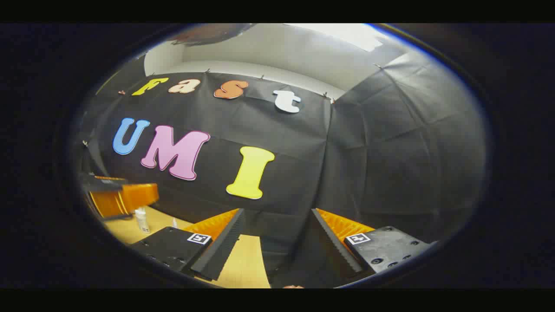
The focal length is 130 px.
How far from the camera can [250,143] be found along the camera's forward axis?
62.8 cm

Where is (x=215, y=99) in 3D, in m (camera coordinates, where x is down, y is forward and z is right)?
(-0.450, 0.604, -0.367)

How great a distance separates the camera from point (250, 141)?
630 millimetres

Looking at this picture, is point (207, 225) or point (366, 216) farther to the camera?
point (366, 216)

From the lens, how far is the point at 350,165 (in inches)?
23.41

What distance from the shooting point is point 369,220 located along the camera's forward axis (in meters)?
0.406

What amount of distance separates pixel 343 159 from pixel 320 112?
41.1 cm

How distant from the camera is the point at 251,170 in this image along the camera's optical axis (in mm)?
608

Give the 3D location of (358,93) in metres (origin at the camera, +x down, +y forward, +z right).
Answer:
(-0.565, 0.604, 0.549)

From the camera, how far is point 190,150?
0.534m

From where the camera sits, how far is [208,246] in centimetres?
6.0

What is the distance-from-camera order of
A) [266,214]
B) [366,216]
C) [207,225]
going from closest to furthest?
[207,225]
[366,216]
[266,214]

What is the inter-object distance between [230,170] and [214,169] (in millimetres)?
75

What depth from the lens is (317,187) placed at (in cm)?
67.6

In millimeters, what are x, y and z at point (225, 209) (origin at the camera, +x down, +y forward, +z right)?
(235, 557, -248)

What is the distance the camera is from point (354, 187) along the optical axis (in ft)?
1.772

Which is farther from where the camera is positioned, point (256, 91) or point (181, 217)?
point (256, 91)

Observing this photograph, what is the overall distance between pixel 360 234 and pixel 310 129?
0.746 metres

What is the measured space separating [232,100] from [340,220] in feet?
2.628

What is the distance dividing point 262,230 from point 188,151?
1.934 ft

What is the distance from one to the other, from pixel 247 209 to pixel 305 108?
0.755 m

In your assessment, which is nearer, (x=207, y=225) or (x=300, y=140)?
(x=207, y=225)

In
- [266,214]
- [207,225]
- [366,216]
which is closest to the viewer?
[207,225]
